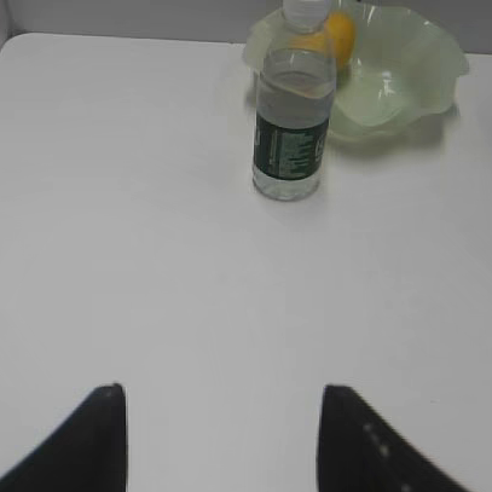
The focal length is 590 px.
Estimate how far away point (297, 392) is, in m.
0.391
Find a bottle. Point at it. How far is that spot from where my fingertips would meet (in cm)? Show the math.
Where the fingertips would meet: at (219, 426), depth ~ 12.0 cm
Bottle: at (297, 77), depth ~ 43.7 cm
Forward = object depth - fingertip depth = 43.7 - 12.0 = 31.7 cm
Right of the fingertips ~ 6.3 cm
Down from the fingertips ~ -17.2 cm
Total distance = sqrt(forward**2 + right**2 + down**2) = sqrt(31.7**2 + 6.3**2 + (-17.2)**2) = 36.6 cm
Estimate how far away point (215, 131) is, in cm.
57.8
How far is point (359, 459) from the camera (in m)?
0.091
